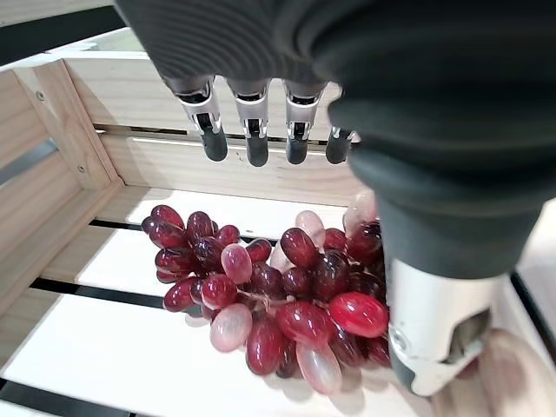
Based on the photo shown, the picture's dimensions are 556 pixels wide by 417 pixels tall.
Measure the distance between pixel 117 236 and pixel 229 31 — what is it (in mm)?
261

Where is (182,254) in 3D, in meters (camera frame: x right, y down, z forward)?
(-0.071, 0.022, 0.194)

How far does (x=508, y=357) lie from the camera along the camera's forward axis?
12.5 cm

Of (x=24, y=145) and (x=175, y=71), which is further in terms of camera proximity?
(x=24, y=145)

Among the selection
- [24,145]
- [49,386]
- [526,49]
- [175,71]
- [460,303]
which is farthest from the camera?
[24,145]

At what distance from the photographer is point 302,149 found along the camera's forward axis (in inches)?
7.06

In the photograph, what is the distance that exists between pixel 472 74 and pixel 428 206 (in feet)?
0.077

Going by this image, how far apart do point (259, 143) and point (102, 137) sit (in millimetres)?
225

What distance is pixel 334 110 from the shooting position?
0.212 ft

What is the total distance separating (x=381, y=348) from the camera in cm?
14.6

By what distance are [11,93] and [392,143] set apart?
0.316 metres

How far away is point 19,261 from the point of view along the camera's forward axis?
228 mm

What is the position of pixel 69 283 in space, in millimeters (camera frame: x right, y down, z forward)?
(-179, 50, 230)

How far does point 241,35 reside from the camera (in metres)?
0.063

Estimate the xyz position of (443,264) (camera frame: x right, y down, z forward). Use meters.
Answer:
(0.036, 0.009, 0.061)

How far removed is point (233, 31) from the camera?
6.3cm

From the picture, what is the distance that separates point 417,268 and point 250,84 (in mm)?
98

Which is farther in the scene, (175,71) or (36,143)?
(36,143)

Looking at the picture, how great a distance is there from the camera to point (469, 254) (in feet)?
0.187

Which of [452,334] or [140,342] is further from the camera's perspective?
[140,342]

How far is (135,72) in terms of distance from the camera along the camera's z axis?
24.7 cm

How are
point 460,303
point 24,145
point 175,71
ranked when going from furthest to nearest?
point 24,145
point 175,71
point 460,303
